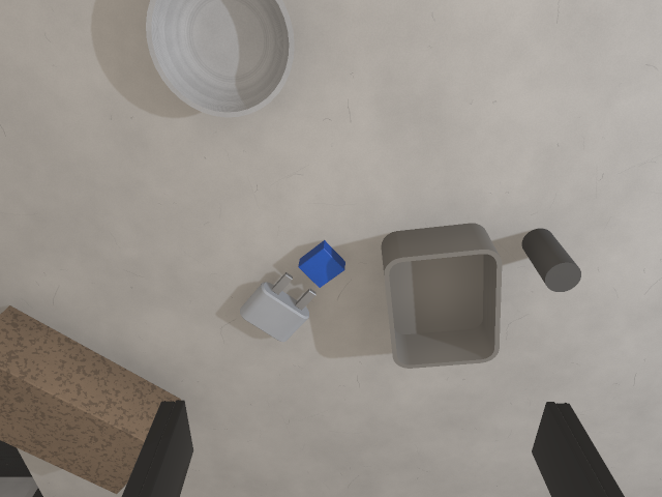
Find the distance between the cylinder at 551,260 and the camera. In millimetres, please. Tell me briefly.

About 299mm from the camera.

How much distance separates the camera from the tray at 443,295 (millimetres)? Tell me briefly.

Roughly 360mm.

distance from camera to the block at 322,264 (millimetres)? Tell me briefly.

That's 340mm.

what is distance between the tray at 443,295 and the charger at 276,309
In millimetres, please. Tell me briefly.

~126mm

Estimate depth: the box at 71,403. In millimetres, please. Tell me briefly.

It's roughly 363mm from the lens.

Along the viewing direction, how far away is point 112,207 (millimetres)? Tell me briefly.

About 340mm from the camera.

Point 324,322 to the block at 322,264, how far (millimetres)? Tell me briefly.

approx 63mm

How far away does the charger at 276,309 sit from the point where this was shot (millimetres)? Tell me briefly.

It's 358mm away.

